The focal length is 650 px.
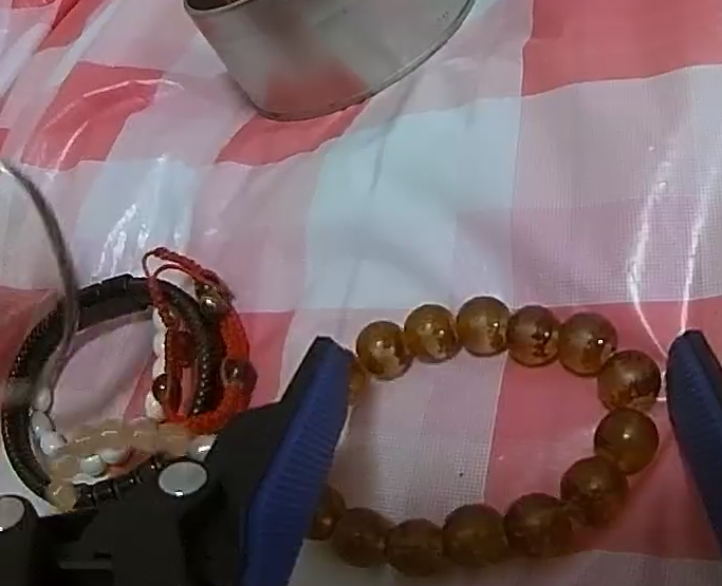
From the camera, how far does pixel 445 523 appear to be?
0.115 metres

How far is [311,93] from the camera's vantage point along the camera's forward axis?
20.6 centimetres

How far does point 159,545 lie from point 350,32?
16.0 cm

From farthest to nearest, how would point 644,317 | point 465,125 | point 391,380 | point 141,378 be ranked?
1. point 141,378
2. point 465,125
3. point 391,380
4. point 644,317

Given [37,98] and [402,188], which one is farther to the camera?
[37,98]

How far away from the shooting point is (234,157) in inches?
8.57

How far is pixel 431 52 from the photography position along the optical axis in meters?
0.196

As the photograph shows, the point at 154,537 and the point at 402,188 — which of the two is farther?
the point at 402,188

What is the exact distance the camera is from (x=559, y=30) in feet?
0.515

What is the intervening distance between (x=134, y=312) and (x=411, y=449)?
0.109 metres

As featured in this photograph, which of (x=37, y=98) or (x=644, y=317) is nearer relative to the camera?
(x=644, y=317)

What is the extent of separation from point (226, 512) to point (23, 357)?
14.9 centimetres

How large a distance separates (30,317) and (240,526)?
6.86 inches

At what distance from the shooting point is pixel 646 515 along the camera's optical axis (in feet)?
0.319

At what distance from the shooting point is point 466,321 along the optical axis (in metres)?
0.132

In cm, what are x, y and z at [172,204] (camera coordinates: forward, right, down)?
(21.7, -6.5, -2.8)

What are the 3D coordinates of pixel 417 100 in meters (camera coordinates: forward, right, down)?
(0.176, 0.015, -0.054)

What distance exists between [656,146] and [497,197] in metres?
0.038

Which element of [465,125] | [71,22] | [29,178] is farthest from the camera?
[71,22]

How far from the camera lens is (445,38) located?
0.193m

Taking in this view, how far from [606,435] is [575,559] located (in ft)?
0.076

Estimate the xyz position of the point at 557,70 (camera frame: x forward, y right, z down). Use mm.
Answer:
(151, 48, -56)

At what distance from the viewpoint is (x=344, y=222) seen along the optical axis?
0.168m
